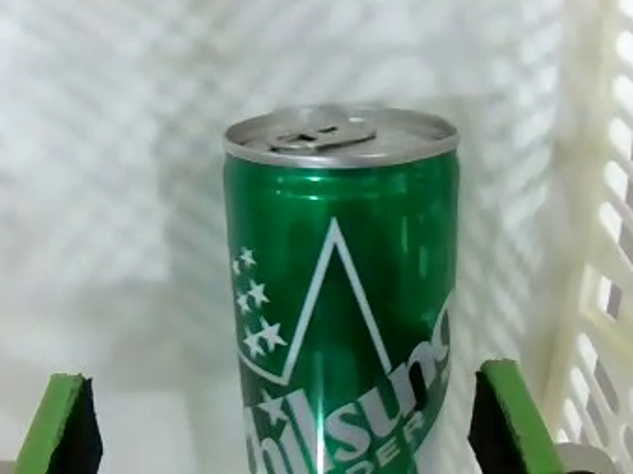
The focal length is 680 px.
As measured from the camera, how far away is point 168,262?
0.595ft

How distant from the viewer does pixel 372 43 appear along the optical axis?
0.168m

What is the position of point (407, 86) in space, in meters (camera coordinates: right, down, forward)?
(0.024, -0.039, 0.172)

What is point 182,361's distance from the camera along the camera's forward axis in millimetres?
193

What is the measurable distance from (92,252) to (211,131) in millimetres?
47

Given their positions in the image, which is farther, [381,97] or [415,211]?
[381,97]

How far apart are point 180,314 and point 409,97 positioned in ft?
0.285

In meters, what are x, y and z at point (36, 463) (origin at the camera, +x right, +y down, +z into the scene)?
(-0.048, 0.040, 0.106)

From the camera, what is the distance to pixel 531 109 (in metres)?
0.179

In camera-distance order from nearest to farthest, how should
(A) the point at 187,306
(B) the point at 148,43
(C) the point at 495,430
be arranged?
(C) the point at 495,430 → (B) the point at 148,43 → (A) the point at 187,306

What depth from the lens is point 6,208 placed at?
17.0 cm

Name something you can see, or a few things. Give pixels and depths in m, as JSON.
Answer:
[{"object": "green can", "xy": [340, 338], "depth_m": 0.133}]

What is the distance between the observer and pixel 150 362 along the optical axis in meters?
0.192

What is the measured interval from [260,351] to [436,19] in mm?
94

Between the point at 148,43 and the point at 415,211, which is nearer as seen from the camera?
the point at 415,211

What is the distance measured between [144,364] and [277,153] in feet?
0.310

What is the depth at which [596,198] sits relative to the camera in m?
0.186

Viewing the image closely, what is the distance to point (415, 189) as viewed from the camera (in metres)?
0.129
